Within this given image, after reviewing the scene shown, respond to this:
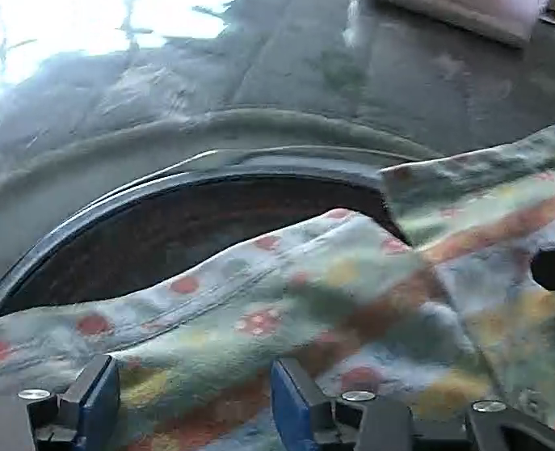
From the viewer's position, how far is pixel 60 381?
15.2cm

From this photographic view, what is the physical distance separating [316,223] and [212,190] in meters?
0.043

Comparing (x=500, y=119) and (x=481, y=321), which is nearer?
(x=481, y=321)

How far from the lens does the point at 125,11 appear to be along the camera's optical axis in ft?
1.050

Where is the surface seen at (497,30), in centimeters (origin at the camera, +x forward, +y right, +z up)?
(37.0, 15.2, 12.9)

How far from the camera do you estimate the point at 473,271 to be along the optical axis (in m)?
0.221

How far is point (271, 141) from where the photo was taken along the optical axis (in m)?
0.262

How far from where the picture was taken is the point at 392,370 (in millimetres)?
186

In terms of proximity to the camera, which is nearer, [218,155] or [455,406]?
[455,406]

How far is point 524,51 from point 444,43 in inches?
2.76

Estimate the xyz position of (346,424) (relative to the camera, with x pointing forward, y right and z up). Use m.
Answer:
(0.104, 0.013, -0.036)

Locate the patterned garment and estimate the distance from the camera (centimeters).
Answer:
(274,304), 19.4 centimeters

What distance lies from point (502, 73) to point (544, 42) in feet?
0.291

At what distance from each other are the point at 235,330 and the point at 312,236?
0.180ft

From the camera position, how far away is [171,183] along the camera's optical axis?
23.4cm

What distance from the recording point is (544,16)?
44.0 cm

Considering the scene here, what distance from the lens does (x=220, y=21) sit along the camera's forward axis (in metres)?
0.328

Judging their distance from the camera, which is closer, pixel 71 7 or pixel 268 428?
pixel 268 428
